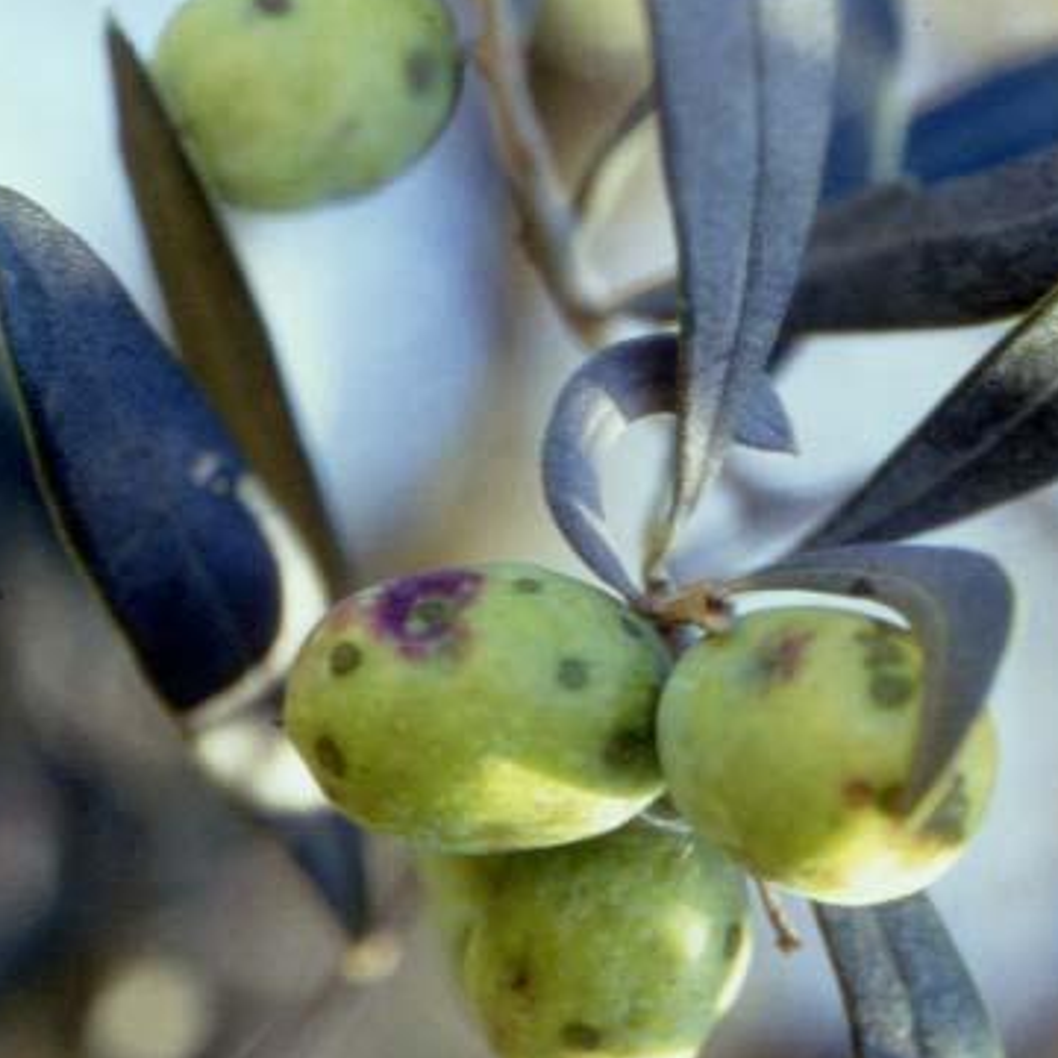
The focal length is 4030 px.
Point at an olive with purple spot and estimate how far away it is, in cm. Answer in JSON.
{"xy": [480, 709], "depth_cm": 21.1}
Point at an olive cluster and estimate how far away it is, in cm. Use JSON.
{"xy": [580, 774], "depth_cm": 21.4}
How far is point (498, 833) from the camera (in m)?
0.22
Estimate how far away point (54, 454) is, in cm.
23.9
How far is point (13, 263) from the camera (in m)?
0.23
